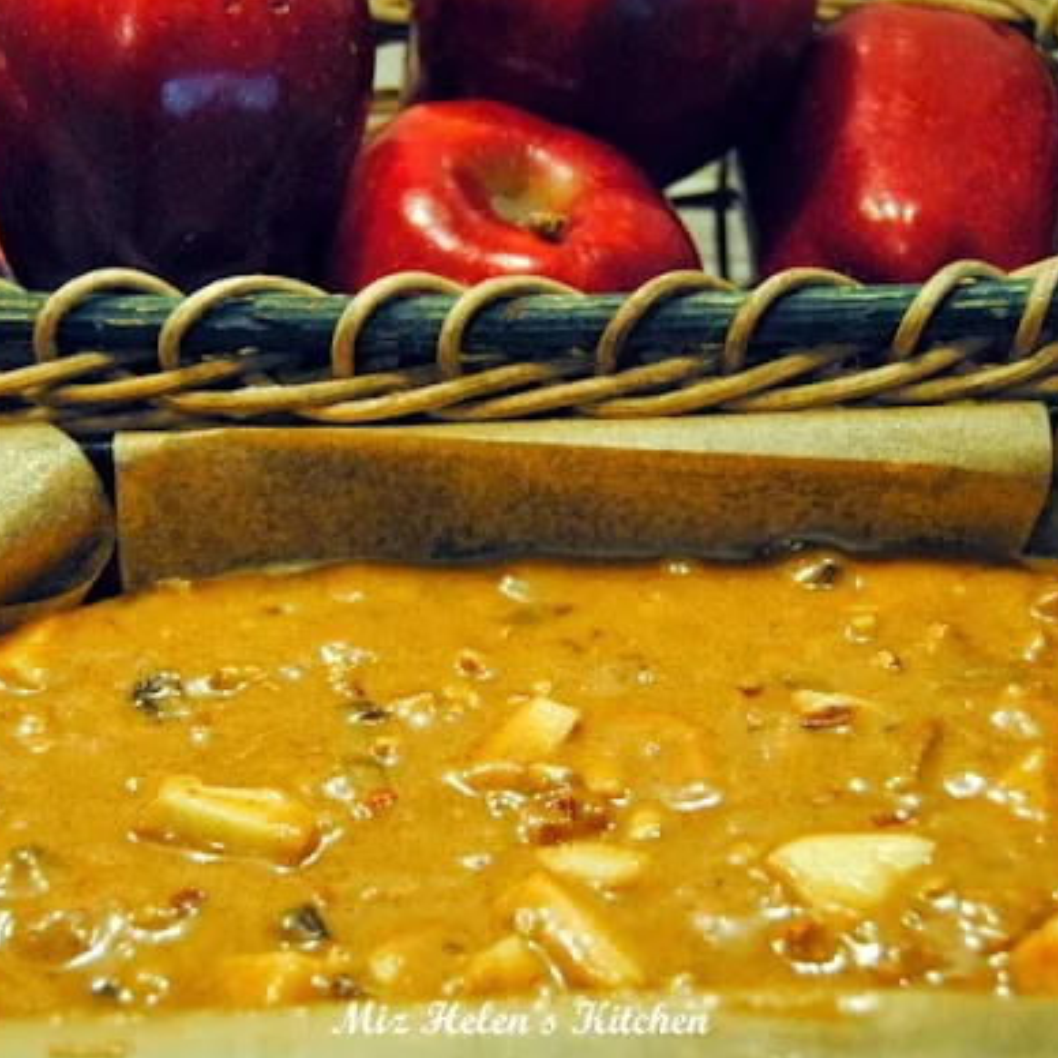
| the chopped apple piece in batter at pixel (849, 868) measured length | 2.5 cm |
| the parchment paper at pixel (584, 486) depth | 45.9 cm |
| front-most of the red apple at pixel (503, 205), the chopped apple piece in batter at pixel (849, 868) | the chopped apple piece in batter |
